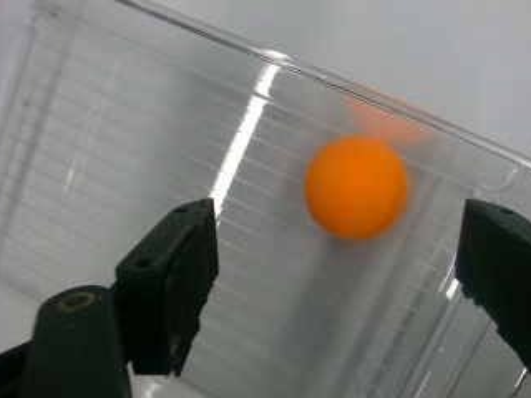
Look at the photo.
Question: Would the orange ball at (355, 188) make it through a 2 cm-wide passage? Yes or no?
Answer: No.

